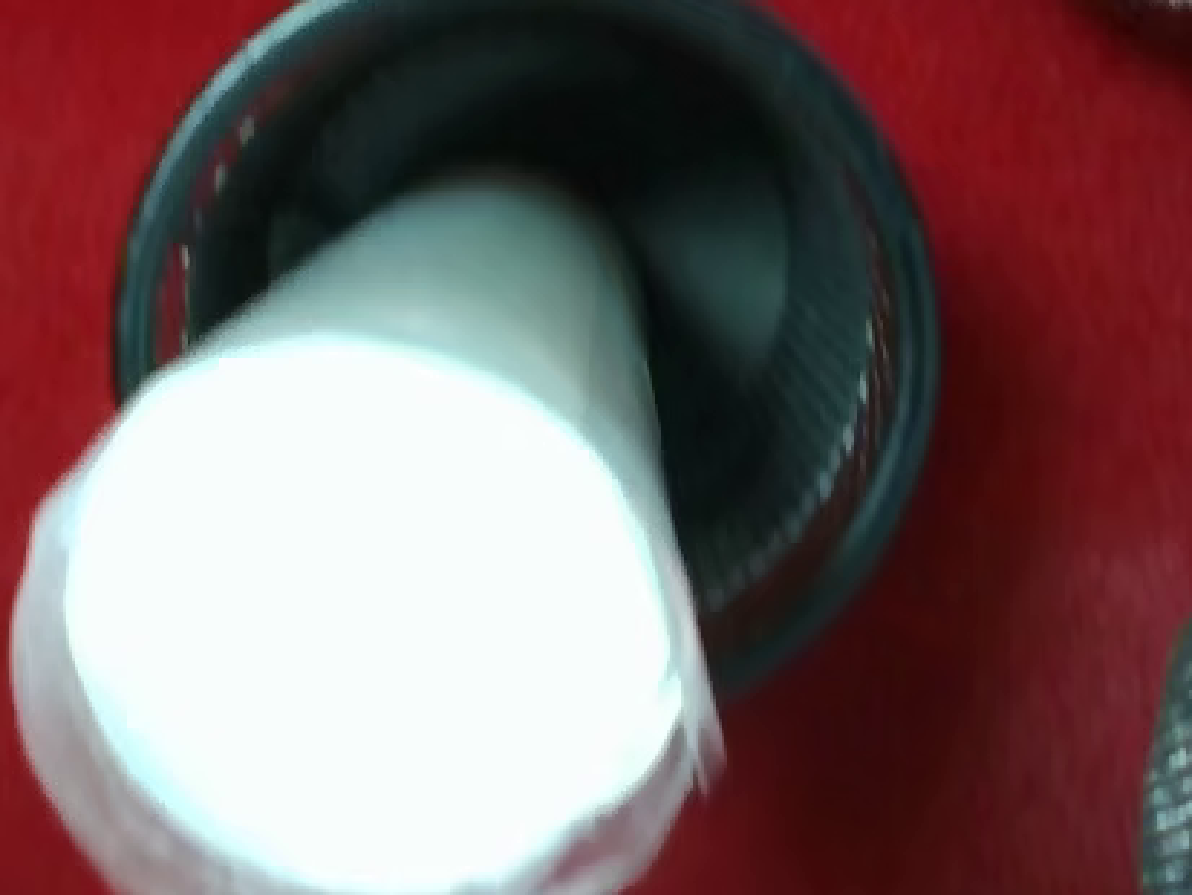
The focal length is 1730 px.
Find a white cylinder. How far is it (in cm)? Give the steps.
Position in the image: (362, 694)
Edges: (13, 661), (671, 533)
Apparent size = sqrt((671 - 13)^2 + (661 - 533)^2) = 670 px
Actual size ≈ 5.1 cm
Distance = focal length * actual size / apparent size = 1730 * 5.1 / 670 = 13.2 cm
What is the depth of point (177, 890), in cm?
13.3
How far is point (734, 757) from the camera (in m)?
0.289
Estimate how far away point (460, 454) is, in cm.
12.5
